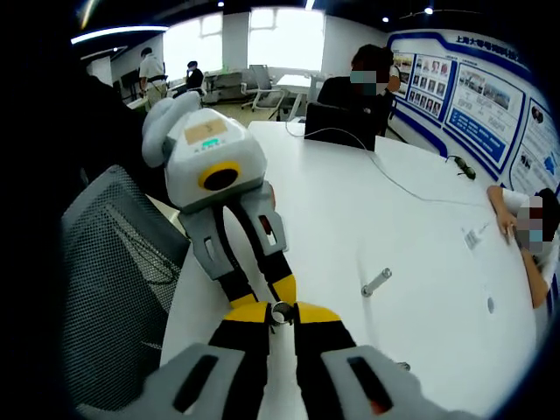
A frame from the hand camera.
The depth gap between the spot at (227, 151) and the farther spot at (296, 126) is 49.6 centimetres.
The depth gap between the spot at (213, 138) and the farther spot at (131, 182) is 7.8 centimetres.
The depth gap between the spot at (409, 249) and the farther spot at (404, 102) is 217.0 centimetres.
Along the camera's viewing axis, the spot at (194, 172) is 9.2 centimetres out.
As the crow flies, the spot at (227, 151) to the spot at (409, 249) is 31.4 centimetres.
